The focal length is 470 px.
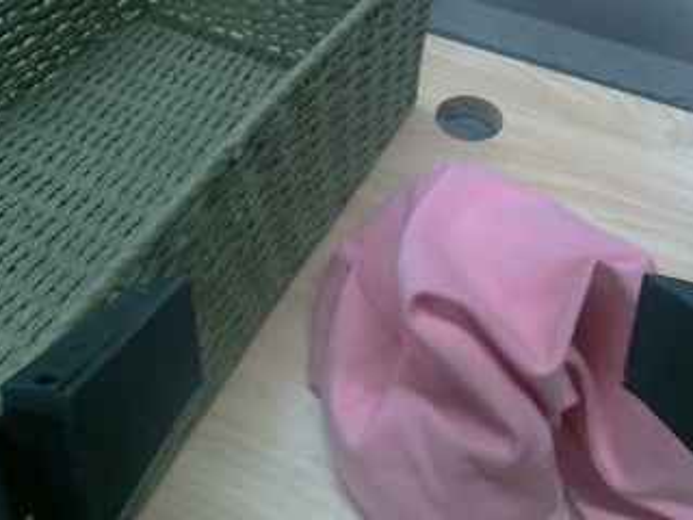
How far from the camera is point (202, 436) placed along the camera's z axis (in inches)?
8.96

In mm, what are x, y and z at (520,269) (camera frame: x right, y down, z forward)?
(65, 4, 172)

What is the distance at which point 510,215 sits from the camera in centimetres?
20.0

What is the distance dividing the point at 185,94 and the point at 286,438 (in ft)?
0.862

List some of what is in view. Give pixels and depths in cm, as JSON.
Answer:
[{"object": "crumpled pink cloth", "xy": [499, 347], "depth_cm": 14.7}]

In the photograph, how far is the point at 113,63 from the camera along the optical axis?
378 mm

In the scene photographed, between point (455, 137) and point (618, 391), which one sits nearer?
point (618, 391)

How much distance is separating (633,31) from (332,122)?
154.9 cm

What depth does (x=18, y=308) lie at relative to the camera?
263 mm

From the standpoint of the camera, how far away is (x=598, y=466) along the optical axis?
0.577 ft

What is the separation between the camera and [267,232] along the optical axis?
215 mm

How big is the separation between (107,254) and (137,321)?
0.231 metres

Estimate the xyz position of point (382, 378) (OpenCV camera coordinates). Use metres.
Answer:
(0.016, 0.050, 0.200)

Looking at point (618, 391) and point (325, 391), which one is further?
point (325, 391)

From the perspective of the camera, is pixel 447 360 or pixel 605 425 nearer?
pixel 447 360

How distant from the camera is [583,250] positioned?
0.163 m

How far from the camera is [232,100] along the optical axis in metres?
0.351

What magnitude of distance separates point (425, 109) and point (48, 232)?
10.27 inches
